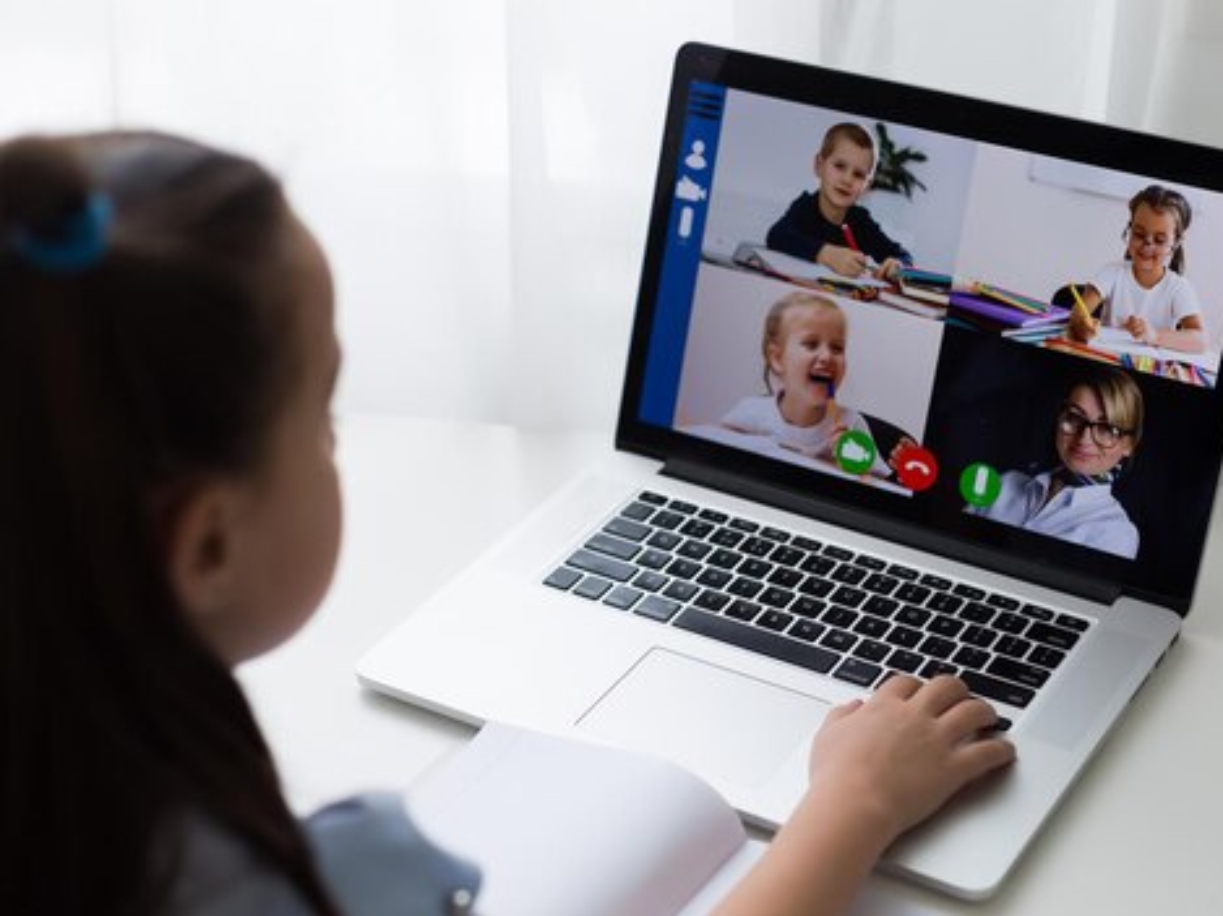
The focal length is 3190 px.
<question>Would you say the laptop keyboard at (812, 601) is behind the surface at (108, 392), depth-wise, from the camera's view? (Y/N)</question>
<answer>Y</answer>
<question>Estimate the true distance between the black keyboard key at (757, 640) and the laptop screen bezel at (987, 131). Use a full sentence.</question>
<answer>In the real scene, the black keyboard key at (757, 640) and the laptop screen bezel at (987, 131) are separated by 1.0 feet, point to point.</answer>
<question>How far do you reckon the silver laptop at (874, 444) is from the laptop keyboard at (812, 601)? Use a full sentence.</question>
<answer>The actual distance between the silver laptop at (874, 444) and the laptop keyboard at (812, 601) is close to 0.3 feet.</answer>
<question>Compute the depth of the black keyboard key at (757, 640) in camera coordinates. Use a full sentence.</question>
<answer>From the lens, the black keyboard key at (757, 640) is about 5.5 feet away.</answer>
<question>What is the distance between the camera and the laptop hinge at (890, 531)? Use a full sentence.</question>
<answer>The distance from the camera to the laptop hinge at (890, 531) is 5.8 feet.</answer>
